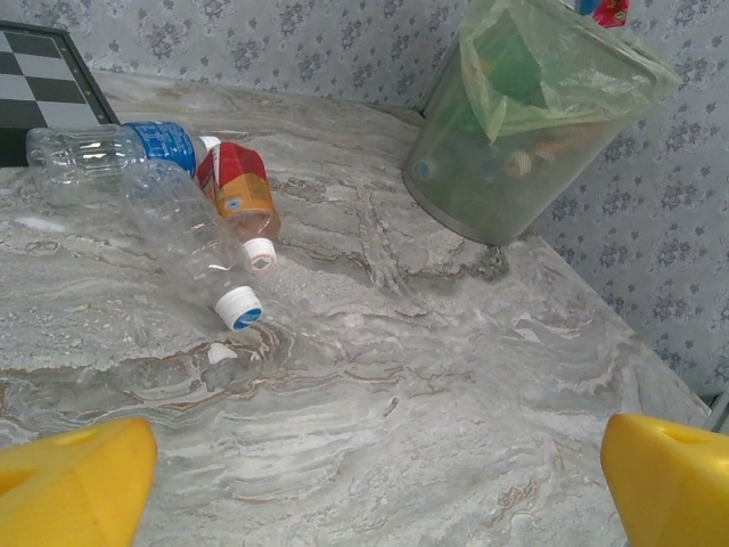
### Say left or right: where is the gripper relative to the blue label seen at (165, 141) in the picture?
right

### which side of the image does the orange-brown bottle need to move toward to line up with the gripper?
right

